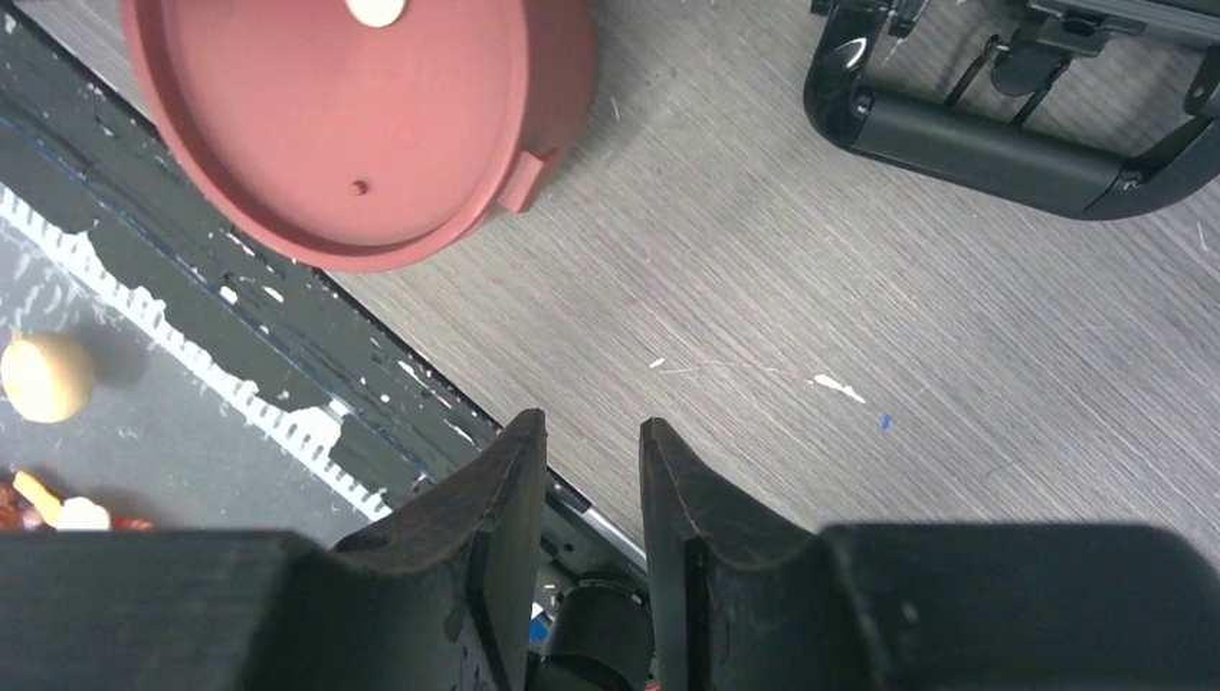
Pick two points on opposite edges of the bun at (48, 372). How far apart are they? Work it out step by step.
Actual size ≈ 5.9 cm
Opposite edges: (48, 333), (48, 423)
Size in the image = 423 − 333 = 90 px
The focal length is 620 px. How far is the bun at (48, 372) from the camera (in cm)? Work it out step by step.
Distance from the camera = focal length × actual size / size in the image = 620 × 5.9 / 90 = 40.6 cm
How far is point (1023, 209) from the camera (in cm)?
25.0
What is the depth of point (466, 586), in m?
0.062
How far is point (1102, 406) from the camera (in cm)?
27.3
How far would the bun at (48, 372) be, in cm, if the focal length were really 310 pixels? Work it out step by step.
Distance from the camera = focal length × actual size / size in the image = 310 × 5.9 / 90 = 20.3 cm
